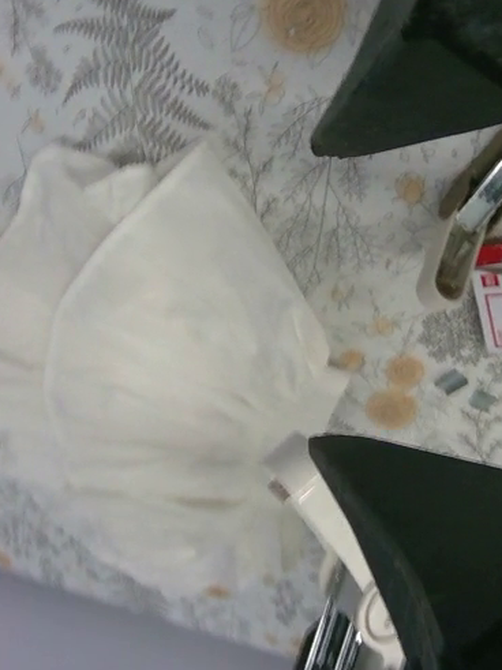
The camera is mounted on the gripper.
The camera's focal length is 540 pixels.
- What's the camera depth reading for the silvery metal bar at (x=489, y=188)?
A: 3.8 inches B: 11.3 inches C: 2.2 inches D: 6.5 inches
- B: 11.3 inches
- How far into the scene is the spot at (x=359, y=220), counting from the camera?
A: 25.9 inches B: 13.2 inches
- B: 13.2 inches
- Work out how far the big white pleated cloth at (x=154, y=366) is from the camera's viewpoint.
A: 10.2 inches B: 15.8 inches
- B: 15.8 inches
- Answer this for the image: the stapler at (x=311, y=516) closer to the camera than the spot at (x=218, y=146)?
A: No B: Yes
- B: Yes
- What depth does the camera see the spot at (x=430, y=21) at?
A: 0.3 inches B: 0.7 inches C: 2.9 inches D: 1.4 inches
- C: 2.9 inches
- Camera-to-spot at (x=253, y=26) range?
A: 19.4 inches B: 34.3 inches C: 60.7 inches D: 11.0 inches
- D: 11.0 inches
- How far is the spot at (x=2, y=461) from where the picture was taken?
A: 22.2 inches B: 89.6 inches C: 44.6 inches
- A: 22.2 inches
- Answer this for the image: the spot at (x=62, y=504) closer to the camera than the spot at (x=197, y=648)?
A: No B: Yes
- B: Yes
